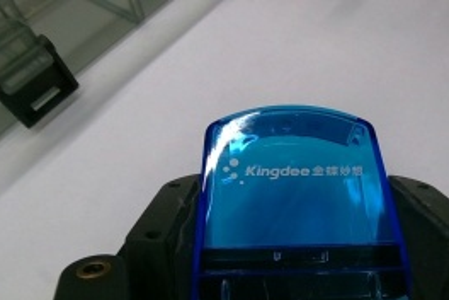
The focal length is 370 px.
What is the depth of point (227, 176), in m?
0.096
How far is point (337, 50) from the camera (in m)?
0.166
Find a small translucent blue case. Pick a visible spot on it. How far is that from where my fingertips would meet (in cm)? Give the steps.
Where the fingertips would meet: pixel (303, 210), depth: about 11.2 cm
Small translucent blue case: pixel (301, 263), depth: about 8.5 cm
Ahead = object depth - fingertip depth = 8.5 - 11.2 = -2.7 cm
Right of the fingertips: about -0.3 cm
Down from the fingertips: about 1.2 cm
Total distance = sqrt(ahead^2 + right^2 + down^2) = sqrt((-2.7)^2 + (-0.3)^2 + 1.2^2) = 3.0 cm
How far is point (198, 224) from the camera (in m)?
0.091
